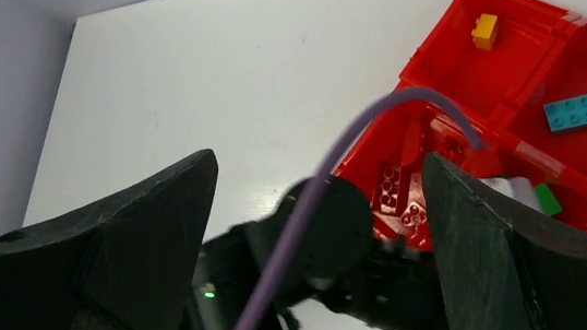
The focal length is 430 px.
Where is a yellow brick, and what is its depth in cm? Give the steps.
Position in the image: (484, 28)
Edges: (481, 48), (486, 14)
Apparent span = sqrt((486 - 481)^2 + (48 - 14)^2) = 34 px
Physical span: about 4.0 cm
Distance = focal length * physical span / apparent span = 430 * 4.0 / 34 = 50.6 cm
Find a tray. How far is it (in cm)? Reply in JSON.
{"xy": [444, 56], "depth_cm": 51.7}
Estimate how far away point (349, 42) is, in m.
0.622
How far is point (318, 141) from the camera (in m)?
0.593
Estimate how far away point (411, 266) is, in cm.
28.9
